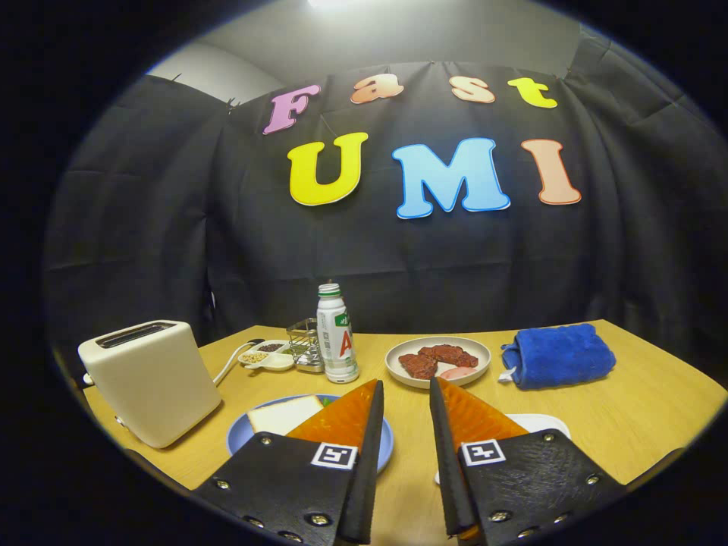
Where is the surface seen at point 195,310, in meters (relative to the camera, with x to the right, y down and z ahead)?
(-0.754, 0.173, 0.898)

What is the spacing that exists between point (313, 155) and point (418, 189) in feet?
1.438

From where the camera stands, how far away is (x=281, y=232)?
849mm

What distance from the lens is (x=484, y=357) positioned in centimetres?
40.0

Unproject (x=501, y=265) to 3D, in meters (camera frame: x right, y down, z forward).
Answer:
(0.401, -0.028, 0.650)

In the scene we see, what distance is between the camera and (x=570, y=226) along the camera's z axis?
572 mm

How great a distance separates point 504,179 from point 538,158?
0.580ft

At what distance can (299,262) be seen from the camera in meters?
0.833

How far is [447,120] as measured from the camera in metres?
0.683

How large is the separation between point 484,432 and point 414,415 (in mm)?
272

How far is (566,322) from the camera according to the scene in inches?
23.24

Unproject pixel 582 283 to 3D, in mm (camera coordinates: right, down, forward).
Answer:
(689, 30, 569)

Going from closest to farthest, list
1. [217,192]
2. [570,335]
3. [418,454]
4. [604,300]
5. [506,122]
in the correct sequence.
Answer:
[418,454], [570,335], [604,300], [506,122], [217,192]

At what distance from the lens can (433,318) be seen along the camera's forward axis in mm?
718

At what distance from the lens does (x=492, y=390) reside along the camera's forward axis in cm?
31.2

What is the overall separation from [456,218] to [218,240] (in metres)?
0.934

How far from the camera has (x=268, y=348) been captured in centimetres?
58.5

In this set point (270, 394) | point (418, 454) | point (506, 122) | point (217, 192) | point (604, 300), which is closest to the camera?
point (418, 454)

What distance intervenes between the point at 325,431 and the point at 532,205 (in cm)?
81.1

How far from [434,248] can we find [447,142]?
0.424 metres

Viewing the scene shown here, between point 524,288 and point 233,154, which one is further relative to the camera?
point 233,154

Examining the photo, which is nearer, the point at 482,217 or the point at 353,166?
the point at 482,217

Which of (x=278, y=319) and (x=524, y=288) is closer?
(x=524, y=288)
